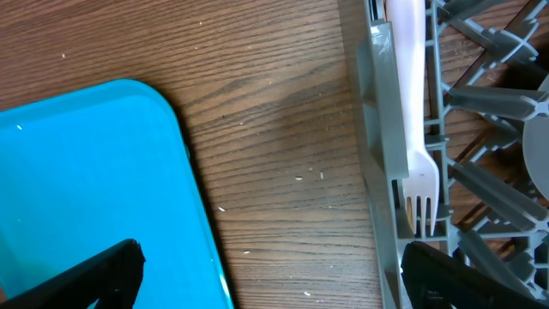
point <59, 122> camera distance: 28.0 centimetres
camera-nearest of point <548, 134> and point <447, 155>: Point <548, 134>
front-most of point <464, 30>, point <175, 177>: Point <464, 30>
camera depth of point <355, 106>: 21.4 centimetres
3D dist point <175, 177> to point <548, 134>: 26.5 centimetres
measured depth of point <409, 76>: 17.1 centimetres
